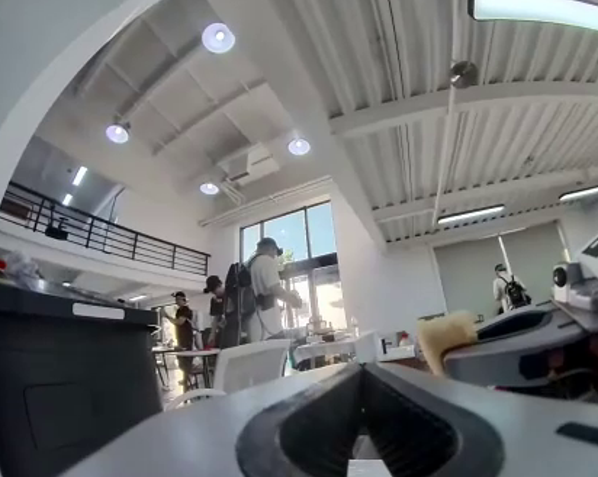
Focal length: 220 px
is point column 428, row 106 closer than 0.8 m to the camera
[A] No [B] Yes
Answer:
[A] No
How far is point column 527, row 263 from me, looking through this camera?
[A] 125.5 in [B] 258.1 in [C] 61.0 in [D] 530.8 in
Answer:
[A] 125.5 in
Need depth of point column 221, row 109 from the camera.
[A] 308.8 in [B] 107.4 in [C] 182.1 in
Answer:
[C] 182.1 in
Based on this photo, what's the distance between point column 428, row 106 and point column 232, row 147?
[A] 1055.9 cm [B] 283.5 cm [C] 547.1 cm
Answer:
[C] 547.1 cm
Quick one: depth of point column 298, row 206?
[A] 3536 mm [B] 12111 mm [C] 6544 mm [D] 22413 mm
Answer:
[C] 6544 mm
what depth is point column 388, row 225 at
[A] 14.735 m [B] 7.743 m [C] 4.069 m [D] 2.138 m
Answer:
[C] 4.069 m
